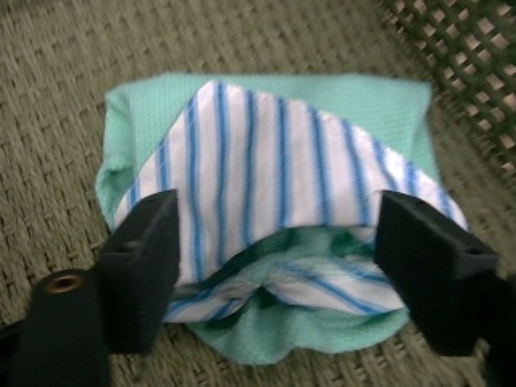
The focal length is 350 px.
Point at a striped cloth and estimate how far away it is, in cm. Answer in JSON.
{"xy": [270, 166], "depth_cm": 14.0}
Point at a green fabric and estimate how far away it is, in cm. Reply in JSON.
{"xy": [382, 104], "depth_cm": 15.8}
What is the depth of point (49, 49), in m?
0.204
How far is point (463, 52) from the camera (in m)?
0.165
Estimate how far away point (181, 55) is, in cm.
20.2
